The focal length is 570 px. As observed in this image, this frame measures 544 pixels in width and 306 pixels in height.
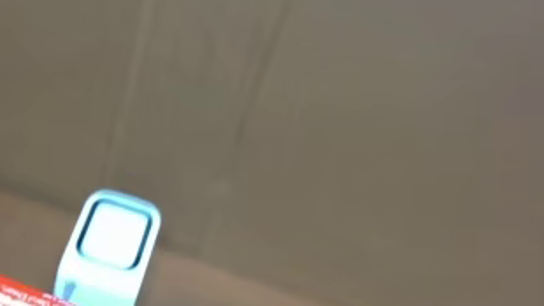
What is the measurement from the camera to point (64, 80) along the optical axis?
2.169ft

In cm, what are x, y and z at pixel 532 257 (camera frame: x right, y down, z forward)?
(29.2, 12.1, 68.6)

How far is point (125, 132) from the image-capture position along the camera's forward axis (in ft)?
2.248

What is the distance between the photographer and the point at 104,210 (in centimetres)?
61.6

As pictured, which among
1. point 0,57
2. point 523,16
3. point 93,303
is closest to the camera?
point 523,16

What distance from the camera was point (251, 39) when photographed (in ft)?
1.992

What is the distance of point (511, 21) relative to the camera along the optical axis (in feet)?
1.844

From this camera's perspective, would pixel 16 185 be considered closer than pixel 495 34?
No

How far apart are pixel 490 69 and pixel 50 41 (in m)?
0.466

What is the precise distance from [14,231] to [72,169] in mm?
114

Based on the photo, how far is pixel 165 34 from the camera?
24.30 inches

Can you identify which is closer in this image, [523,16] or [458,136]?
[523,16]

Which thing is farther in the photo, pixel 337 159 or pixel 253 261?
pixel 253 261

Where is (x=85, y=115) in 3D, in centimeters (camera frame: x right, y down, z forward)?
(-23.0, -4.7, 68.1)

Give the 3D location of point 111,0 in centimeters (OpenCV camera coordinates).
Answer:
(-17.3, -16.2, 60.6)

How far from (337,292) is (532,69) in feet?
1.120

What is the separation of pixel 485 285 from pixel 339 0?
0.386 meters

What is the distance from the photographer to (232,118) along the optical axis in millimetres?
656

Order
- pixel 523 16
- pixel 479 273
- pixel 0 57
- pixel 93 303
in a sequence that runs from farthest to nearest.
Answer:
pixel 479 273 > pixel 0 57 > pixel 93 303 > pixel 523 16

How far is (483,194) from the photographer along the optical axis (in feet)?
2.157

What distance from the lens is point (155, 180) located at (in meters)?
0.712

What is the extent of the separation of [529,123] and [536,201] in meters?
0.095

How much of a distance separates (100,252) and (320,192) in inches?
10.44
